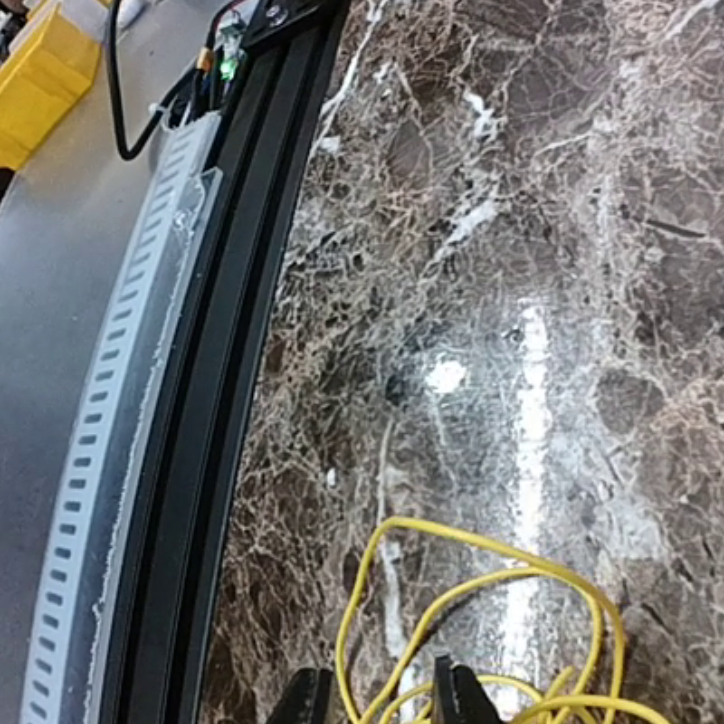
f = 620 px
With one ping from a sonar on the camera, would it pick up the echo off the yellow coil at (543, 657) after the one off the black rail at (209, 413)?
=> no
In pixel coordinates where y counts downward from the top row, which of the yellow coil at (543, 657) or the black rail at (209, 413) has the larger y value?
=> the yellow coil
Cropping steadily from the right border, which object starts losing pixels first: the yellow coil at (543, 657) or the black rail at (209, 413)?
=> the yellow coil
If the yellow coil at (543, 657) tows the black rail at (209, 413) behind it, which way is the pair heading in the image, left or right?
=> right
